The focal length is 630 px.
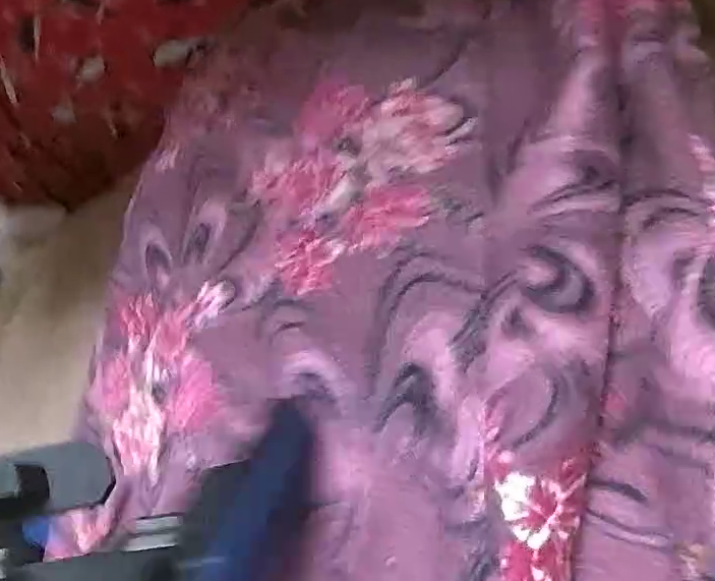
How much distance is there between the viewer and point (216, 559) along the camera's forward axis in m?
0.079

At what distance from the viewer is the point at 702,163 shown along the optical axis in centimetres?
9.3

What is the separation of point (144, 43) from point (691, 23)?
335 millimetres

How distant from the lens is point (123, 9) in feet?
1.080

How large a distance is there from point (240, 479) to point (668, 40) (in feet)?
0.371

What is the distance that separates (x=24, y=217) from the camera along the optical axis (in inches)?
25.26

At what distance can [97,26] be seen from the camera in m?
0.347

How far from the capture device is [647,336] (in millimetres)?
90

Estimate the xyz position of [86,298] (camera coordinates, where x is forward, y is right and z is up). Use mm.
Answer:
(371, -173, -8)

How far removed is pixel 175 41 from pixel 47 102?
16.7 centimetres

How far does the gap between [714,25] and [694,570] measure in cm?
11.4

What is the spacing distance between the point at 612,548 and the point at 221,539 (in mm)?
55

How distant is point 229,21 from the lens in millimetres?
323

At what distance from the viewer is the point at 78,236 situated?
45.0 centimetres

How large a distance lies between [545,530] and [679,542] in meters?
0.020

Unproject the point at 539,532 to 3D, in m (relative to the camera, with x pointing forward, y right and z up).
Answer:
(0.080, 0.024, -0.034)

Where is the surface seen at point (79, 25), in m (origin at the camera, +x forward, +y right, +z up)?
(0.349, -0.186, 0.162)

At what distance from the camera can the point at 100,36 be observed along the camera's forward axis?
0.355 meters
